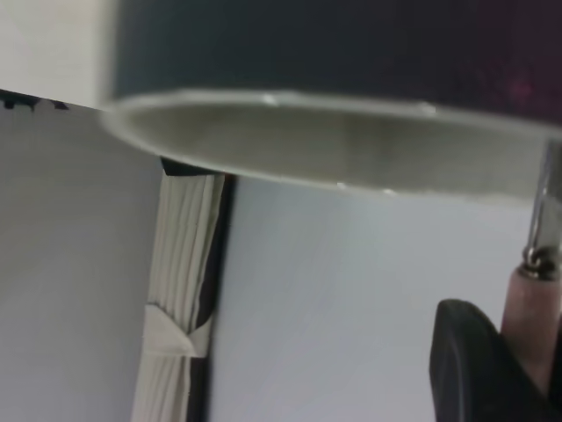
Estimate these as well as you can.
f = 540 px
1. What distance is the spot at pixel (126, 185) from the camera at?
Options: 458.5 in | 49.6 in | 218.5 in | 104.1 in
49.6 in
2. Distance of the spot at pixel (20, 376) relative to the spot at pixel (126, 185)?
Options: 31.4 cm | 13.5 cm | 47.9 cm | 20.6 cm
47.9 cm
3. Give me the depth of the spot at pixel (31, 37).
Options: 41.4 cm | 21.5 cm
41.4 cm
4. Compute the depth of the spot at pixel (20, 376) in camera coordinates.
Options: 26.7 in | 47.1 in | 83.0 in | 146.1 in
47.1 in
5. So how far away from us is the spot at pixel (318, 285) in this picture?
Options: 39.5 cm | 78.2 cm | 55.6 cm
78.2 cm
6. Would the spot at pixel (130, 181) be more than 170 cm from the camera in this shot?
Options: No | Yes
No
